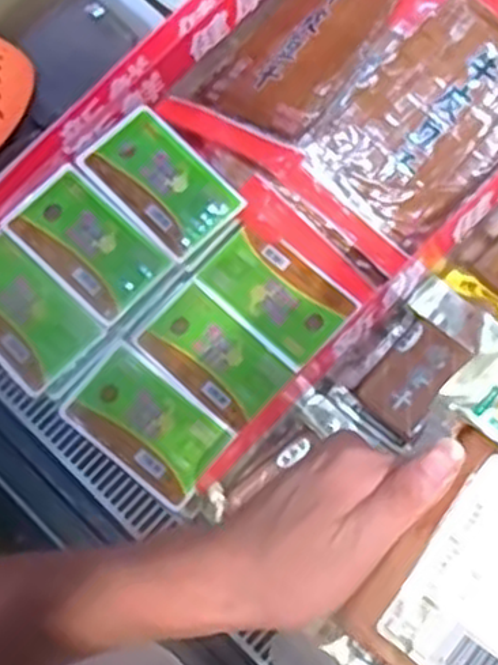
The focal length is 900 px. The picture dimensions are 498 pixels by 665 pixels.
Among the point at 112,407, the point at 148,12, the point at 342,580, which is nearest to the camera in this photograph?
the point at 342,580

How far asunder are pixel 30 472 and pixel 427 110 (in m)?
0.511

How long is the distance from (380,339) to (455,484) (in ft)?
1.572

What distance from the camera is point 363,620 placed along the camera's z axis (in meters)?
0.381

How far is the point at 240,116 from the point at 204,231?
0.456 feet

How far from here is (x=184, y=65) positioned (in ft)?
2.854

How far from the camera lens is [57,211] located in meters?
0.843

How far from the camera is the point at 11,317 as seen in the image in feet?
2.703

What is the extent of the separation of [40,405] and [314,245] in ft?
0.961

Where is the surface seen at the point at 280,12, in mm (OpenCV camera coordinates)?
(34, -336, 939)

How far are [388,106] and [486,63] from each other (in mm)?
103

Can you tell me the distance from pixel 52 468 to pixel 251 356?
218 mm

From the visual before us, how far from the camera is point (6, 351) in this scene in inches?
32.15

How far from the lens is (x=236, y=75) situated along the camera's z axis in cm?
89.9

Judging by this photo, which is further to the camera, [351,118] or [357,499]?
[351,118]

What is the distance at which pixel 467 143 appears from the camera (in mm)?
829

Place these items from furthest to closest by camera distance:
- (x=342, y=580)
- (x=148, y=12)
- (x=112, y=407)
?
(x=148, y=12)
(x=112, y=407)
(x=342, y=580)

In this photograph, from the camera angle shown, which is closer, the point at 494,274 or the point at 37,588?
the point at 37,588

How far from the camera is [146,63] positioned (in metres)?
0.856

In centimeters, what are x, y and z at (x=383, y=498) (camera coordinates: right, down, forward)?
(5.6, 7.0, 37.3)

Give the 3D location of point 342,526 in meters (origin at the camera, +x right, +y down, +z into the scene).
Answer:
(0.039, 0.082, 0.377)

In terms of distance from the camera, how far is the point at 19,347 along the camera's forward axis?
2.671ft
